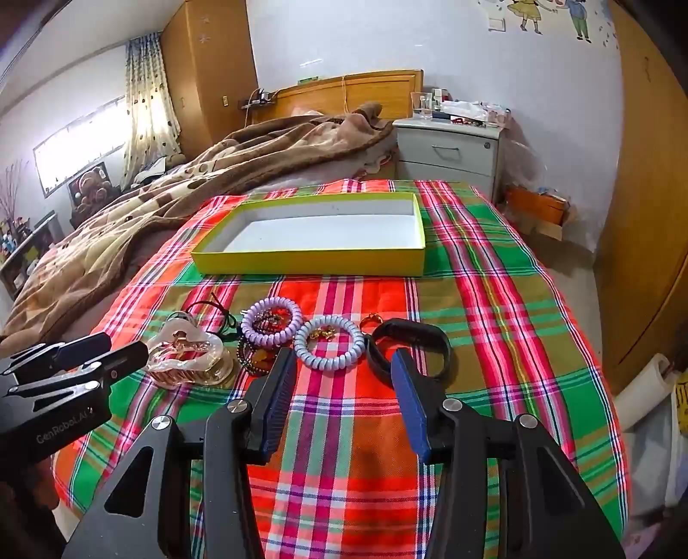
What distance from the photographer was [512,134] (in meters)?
0.916

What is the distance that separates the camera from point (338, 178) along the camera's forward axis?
0.781m

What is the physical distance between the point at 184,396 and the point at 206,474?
0.557ft

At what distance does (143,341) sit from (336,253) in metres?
0.236

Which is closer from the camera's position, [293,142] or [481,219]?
[481,219]

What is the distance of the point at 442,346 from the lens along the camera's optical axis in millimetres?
191

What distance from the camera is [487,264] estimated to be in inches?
10.39

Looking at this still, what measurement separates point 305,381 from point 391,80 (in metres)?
1.457

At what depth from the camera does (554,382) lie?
14.7cm

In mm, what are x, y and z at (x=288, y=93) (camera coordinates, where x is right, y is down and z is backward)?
(-380, -1385, -1483)

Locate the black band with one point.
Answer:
[412, 348]

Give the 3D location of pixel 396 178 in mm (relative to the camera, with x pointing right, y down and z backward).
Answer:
(218, -445, -991)

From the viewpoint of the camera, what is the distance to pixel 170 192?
801mm

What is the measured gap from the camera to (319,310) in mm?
243

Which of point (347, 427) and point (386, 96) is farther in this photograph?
point (386, 96)

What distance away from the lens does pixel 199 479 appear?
122 millimetres

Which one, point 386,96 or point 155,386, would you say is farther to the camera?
point 386,96

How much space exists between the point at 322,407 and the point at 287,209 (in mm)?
314
